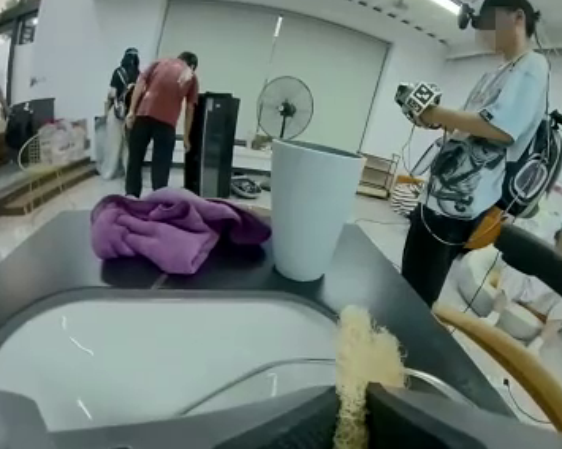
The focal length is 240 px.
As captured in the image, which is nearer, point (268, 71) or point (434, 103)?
point (434, 103)

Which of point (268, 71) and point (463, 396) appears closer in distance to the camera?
point (463, 396)

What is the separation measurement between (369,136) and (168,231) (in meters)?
4.153

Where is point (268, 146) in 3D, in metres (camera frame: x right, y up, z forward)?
(-0.236, 1.273, 4.012)

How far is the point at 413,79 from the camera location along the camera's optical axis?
3333 millimetres

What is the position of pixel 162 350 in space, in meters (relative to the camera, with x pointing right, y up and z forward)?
(-0.090, -0.084, 0.158)

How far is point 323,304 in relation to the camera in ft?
0.678

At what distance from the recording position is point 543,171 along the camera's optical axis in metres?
0.505

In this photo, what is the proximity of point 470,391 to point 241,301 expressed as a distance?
21.0cm

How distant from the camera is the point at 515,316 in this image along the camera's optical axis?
95.8cm

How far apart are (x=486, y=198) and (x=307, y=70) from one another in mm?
3790

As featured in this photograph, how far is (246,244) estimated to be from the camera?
29.0 centimetres

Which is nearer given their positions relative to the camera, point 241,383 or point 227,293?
point 241,383

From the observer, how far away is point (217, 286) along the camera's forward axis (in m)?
0.218

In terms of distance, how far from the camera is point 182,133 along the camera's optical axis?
392.9cm

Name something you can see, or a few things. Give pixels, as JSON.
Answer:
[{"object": "sponge", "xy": [361, 353]}]

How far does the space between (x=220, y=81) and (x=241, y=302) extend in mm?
4255

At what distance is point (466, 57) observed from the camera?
2710mm
